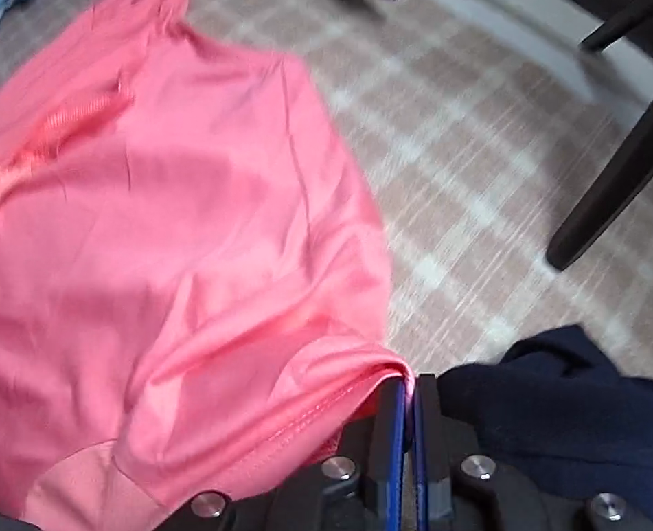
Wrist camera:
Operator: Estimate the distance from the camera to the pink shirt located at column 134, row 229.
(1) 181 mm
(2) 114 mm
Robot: 1
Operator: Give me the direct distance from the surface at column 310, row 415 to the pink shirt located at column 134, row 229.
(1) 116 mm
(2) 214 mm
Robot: 1
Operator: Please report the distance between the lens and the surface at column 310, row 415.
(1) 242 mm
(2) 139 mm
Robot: 2
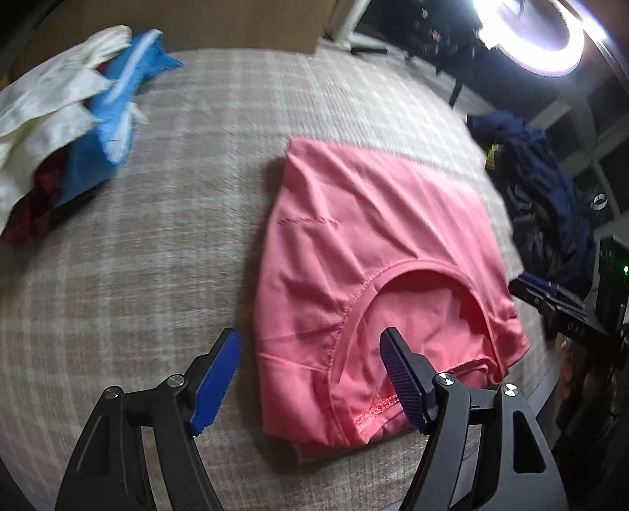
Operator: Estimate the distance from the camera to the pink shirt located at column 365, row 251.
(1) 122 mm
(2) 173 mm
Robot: 2
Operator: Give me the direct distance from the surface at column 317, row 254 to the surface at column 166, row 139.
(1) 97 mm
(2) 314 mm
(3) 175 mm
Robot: 3
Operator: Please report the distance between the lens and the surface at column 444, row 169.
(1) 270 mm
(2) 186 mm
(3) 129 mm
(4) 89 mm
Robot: 1
